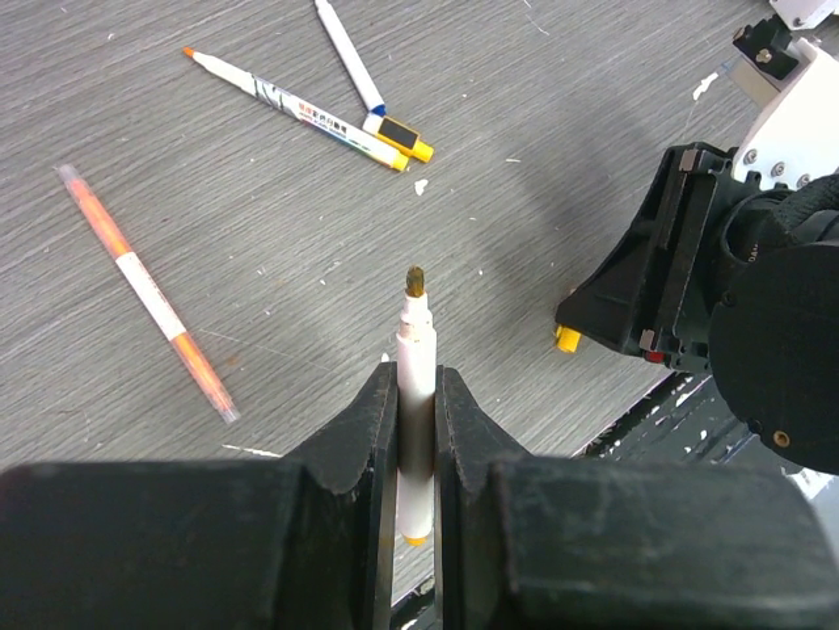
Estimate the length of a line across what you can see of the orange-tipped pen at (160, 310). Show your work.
Actual size ≈ 15.4 cm
Edge pixels: (63, 165), (233, 420)
Apparent size = √((233 - 63)² + (420 - 165)²) = 306 px
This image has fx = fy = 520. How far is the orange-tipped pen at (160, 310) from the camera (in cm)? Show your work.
Distance from the camera = focal length × actual size / apparent size = 520 × 15.4 / 306 = 26.2 cm
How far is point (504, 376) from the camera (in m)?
0.312
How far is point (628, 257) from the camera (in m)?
0.262
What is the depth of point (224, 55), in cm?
28.6
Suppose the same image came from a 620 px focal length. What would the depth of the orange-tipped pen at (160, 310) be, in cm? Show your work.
Distance from the camera = focal length × actual size / apparent size = 620 × 15.4 / 306 = 31.2 cm
